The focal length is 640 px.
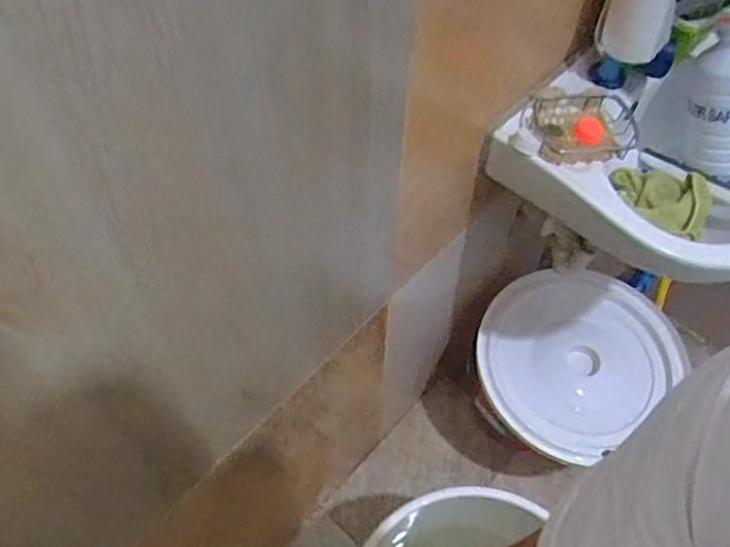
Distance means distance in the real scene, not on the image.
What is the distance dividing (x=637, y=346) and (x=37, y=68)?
1.105 metres

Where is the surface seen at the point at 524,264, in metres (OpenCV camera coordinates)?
(0.305, -0.017, 1.212)

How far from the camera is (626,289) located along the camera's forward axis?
124.1cm

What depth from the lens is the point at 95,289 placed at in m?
0.421

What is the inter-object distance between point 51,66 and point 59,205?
0.265 feet

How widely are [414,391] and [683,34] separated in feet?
3.011

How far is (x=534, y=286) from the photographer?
4.077 feet

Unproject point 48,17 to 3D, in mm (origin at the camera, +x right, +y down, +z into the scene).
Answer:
(-141, -115, 293)

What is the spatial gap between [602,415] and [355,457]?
503mm

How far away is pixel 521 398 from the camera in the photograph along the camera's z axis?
1.135 meters

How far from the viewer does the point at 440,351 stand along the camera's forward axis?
4.590ft

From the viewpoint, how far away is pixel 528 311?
1277mm

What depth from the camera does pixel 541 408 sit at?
1138 millimetres

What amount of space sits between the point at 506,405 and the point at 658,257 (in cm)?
47.1

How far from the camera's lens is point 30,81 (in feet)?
1.004

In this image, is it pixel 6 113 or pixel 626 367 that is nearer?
pixel 6 113

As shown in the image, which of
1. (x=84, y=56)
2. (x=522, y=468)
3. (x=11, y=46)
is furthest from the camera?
(x=522, y=468)

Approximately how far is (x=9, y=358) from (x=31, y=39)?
204 millimetres

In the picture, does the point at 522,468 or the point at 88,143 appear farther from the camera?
the point at 522,468

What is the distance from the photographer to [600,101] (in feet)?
2.644

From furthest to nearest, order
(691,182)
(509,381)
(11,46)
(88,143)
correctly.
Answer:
(509,381)
(691,182)
(88,143)
(11,46)

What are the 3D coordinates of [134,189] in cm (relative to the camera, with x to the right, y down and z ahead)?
(-14.1, -5.2, 40.1)

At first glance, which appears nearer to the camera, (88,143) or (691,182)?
(88,143)
